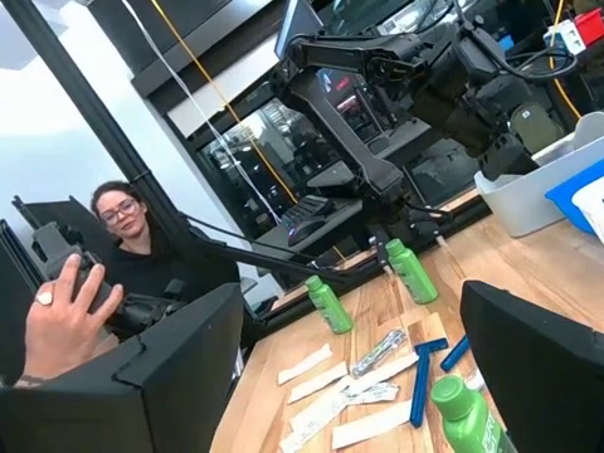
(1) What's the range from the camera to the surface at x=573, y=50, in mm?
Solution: About 1917 mm.
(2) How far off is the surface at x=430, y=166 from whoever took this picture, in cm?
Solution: About 370.9 cm.
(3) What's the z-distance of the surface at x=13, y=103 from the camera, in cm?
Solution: About 291.6 cm.
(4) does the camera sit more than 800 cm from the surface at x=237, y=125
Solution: No.
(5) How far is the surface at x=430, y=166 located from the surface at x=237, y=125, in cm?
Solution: About 178.0 cm.
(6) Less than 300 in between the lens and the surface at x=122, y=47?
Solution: Yes.
